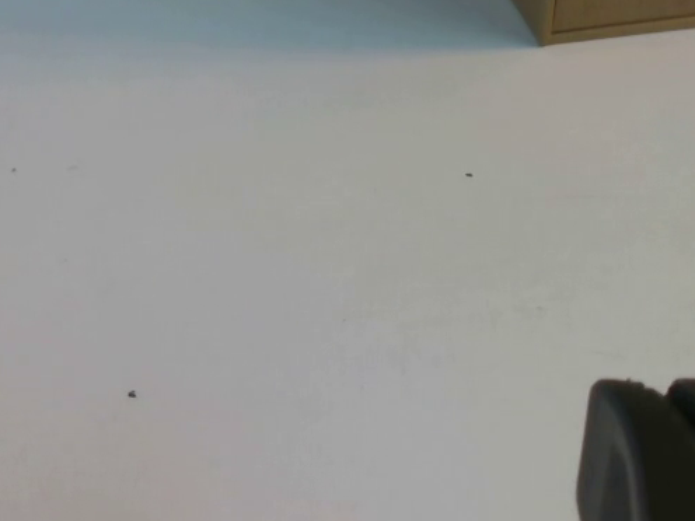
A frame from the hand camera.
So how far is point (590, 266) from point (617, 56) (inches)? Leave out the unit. 5.2
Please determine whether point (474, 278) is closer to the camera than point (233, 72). Yep
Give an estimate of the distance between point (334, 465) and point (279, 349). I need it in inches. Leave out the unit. 1.7
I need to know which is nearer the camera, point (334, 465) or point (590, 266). point (334, 465)
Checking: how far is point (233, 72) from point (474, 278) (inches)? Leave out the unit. 6.3
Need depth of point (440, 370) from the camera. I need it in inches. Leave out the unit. 9.4
